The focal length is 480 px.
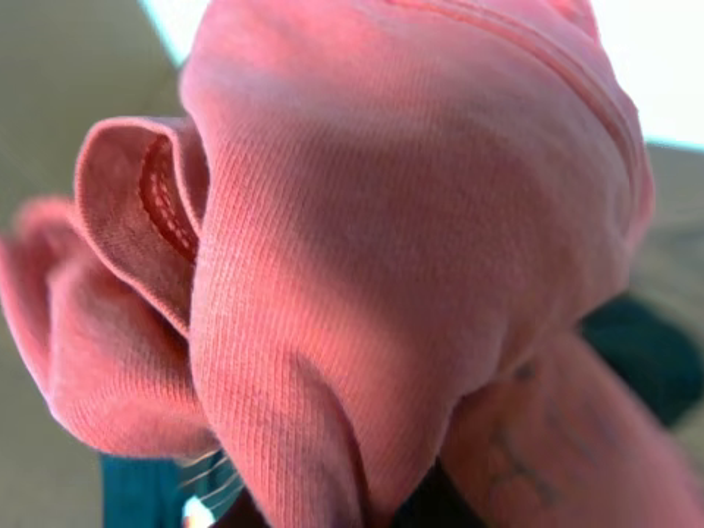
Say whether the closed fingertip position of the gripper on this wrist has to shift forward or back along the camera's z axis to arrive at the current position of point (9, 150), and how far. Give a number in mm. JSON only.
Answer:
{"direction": "forward", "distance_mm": 308}

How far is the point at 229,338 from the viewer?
0.06m

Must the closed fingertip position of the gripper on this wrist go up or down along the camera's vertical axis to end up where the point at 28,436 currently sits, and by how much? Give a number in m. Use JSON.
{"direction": "down", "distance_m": 0.099}

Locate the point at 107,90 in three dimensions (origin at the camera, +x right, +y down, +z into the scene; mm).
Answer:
(-244, -174, 472)

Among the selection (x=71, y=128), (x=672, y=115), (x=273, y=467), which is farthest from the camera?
(x=71, y=128)

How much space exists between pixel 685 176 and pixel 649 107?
64 millimetres

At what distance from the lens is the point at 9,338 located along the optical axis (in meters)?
0.41

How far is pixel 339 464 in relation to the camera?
2.49 inches

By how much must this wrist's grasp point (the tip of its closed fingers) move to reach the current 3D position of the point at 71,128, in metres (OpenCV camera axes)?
(-0.266, -0.163, 0.353)

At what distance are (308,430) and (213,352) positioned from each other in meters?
0.02

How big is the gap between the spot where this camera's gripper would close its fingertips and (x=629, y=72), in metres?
0.38

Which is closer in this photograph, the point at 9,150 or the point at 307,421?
the point at 307,421

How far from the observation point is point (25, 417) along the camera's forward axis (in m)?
0.37

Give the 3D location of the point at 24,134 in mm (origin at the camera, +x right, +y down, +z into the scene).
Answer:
(-286, -113, 411)

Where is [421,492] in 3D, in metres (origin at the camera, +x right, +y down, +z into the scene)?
(0.009, 0.030, 0.063)

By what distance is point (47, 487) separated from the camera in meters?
0.34

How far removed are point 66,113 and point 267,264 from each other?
479mm

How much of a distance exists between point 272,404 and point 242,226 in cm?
2.4

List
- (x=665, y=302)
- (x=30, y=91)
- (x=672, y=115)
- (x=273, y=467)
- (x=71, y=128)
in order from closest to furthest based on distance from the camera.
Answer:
(x=273, y=467) → (x=665, y=302) → (x=672, y=115) → (x=30, y=91) → (x=71, y=128)

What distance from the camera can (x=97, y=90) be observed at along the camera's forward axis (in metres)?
0.46

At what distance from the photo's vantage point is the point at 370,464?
0.07 m

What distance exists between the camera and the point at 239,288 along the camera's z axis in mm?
63

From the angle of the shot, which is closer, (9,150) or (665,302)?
(665,302)

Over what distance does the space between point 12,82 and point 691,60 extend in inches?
20.64

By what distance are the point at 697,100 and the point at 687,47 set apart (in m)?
0.05

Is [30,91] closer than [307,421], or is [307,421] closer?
[307,421]

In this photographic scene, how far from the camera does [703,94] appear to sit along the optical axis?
0.35m
